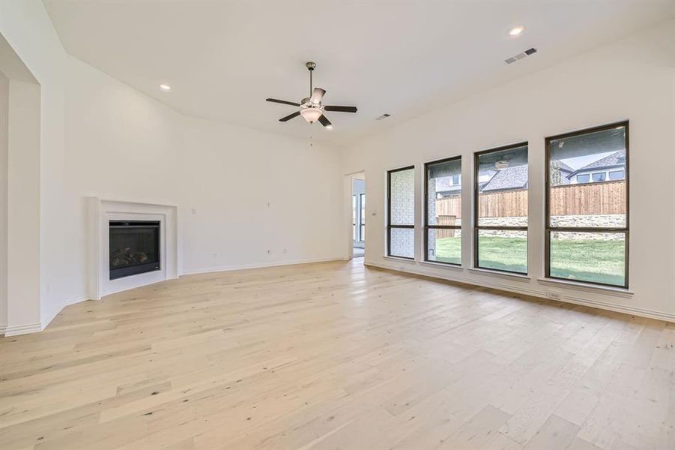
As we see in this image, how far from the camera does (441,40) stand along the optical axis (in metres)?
3.37

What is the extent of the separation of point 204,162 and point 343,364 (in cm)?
542

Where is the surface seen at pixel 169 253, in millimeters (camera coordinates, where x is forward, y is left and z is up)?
(5371, 3219, -539)

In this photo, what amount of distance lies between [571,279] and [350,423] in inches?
157

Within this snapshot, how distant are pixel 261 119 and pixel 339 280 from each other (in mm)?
3789

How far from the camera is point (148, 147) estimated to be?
4980mm

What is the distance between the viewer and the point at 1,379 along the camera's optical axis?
1983mm

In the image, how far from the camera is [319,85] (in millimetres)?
4477

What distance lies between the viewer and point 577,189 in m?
3.87

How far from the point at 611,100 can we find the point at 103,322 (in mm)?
6580

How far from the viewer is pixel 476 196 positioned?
16.6 ft

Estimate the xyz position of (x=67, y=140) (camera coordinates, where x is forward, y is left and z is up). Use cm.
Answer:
(372, 359, 112)

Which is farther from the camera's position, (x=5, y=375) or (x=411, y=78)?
(x=411, y=78)

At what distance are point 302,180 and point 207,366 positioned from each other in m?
5.82

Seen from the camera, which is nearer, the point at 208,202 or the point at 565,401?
the point at 565,401

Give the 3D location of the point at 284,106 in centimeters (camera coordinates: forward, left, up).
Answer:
(534, 101, 225)

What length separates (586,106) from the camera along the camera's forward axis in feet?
12.2

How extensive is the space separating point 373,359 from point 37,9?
4609 mm

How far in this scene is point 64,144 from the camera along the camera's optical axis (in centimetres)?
366

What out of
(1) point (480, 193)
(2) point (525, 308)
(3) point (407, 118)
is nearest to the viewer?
(2) point (525, 308)

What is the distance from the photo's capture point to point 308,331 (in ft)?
9.35

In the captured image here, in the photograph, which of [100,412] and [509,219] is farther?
[509,219]

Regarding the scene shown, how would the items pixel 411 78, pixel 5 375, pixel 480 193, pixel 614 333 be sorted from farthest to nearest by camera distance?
1. pixel 480 193
2. pixel 411 78
3. pixel 614 333
4. pixel 5 375
